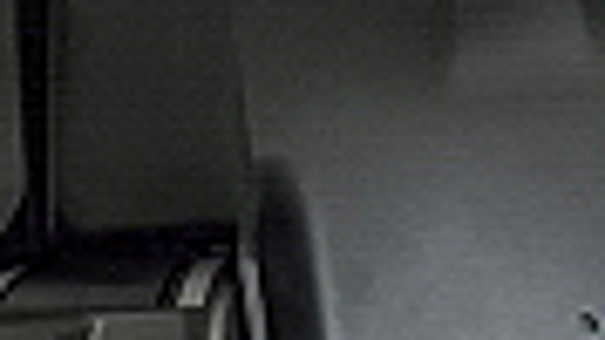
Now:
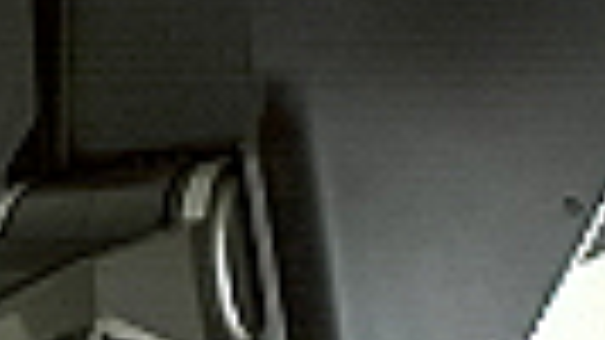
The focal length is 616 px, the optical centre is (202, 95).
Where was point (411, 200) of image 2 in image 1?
[417, 308]
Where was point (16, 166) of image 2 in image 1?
[3, 249]
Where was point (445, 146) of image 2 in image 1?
[453, 250]
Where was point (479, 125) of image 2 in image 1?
[489, 230]
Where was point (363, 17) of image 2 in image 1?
[366, 108]
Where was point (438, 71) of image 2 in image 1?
[446, 170]
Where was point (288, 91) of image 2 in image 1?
[287, 185]
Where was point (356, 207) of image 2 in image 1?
[360, 313]
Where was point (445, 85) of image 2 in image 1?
[453, 185]
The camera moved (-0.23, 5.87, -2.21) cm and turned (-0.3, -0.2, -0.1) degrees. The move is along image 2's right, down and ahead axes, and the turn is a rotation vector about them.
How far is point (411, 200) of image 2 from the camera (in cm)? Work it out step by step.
Match in image 1: (417, 308)
Lens distortion: small
Corrected for the turn = (417, 308) rotated by (0.3, 0.2, 0.1) degrees = (419, 305)
Disparity in y = 305 - 200 = 105 px
Pixels from centre = 305 - 95 = 210 px
Depth = (focal length * move down - pixels from centre * move ahead) / disparity = (616 * 5.87 - 210 * (-2.21)) / 105 = (3615.92 - (-464.1)) / 105 = 4080.02 / 105 = 38.9 cm
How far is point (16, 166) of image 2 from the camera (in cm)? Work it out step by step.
Match in image 1: (3, 249)
Lens distortion: small
Corrected for the turn = (3, 249) rotated by (0.3, 0.2, 0.1) degrees = (5, 245)
Disparity in y = 245 - 166 = 79 px
Pixels from centre = 245 - 95 = 150 px
Depth = (focal length * move down - pixels from centre * move ahead) / disparity = (616 * 5.87 - 150 * (-2.21)) / 79 = (3615.92 - (-331.5)) / 79 = 3947.42 / 79 = 50.0 cm
